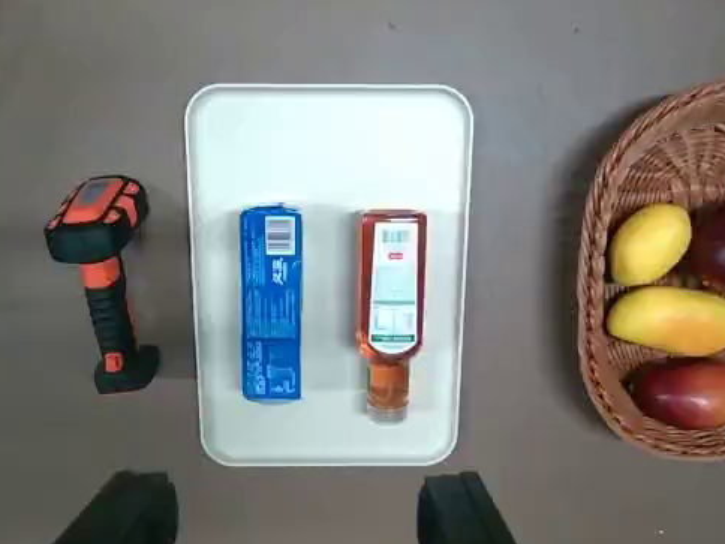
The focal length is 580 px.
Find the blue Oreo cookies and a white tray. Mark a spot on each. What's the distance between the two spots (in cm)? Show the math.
Blue Oreo cookies: pixel (273, 303), depth ~ 51.7 cm
White tray: pixel (328, 120), depth ~ 53.7 cm
Difference in the image plane ~ 17.7 cm
Depth difference = 53.7 - 51.7 = 2.0 cm
Total distance = sqrt(difference in the image plane**2 + depth difference**2) = sqrt(17.7**2 + 2.0**2) = 17.8 cm
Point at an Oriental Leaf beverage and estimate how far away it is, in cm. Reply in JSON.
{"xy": [393, 300], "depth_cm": 51.3}
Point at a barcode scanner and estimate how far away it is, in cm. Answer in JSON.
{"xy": [102, 274], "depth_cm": 48.8}
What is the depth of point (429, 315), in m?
0.58
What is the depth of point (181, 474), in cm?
61.6
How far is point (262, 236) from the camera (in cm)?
50.5
